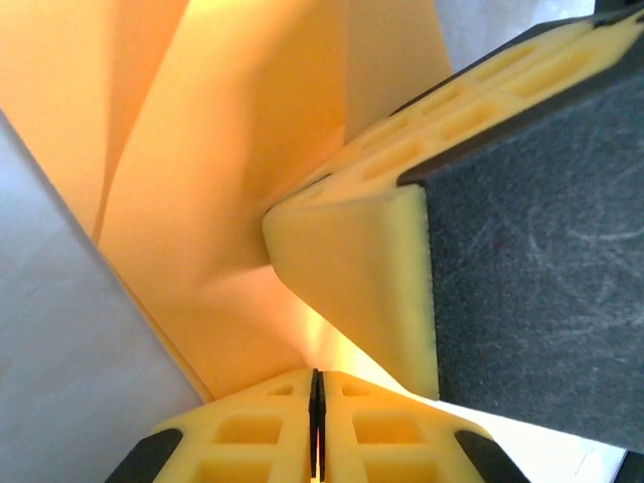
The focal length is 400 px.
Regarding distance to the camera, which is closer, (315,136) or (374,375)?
(315,136)

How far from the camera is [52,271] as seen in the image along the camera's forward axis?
0.062 meters

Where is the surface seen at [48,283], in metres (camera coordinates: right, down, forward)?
(-0.042, 0.006, 0.062)

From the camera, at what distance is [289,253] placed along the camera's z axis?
0.240 ft

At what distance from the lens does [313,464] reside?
0.076m

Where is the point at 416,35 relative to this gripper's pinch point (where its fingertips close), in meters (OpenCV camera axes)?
(0.026, -0.089, 0.009)

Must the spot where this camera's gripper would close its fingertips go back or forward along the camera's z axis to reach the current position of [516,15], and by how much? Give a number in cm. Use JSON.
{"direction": "forward", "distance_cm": 3.5}

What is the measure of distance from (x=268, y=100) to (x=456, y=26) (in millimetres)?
68

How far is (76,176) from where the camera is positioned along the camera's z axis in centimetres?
6.3

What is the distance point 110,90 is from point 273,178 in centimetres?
3.3

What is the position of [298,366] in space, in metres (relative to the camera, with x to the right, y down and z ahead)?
(-0.004, 0.029, 0.094)

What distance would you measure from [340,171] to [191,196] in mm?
28

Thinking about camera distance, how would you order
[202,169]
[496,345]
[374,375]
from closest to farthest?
[496,345] → [202,169] → [374,375]

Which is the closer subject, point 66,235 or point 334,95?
point 66,235

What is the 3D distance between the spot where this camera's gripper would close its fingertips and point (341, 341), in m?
0.014

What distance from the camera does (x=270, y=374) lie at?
0.090m

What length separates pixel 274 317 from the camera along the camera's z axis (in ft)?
0.290

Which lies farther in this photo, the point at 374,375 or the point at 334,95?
the point at 374,375

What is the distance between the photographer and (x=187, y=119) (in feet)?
0.235

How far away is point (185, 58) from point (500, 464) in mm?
81

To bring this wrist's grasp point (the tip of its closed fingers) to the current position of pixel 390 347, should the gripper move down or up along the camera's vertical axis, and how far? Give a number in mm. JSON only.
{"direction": "up", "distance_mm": 19}

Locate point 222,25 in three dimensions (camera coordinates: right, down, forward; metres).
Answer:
(-0.017, -0.041, 0.073)

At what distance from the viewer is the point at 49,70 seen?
5.9cm

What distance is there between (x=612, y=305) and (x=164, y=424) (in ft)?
0.222

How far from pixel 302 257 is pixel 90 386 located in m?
0.043

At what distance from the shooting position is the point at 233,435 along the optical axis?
0.229 feet

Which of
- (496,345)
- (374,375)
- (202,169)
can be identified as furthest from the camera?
(374,375)
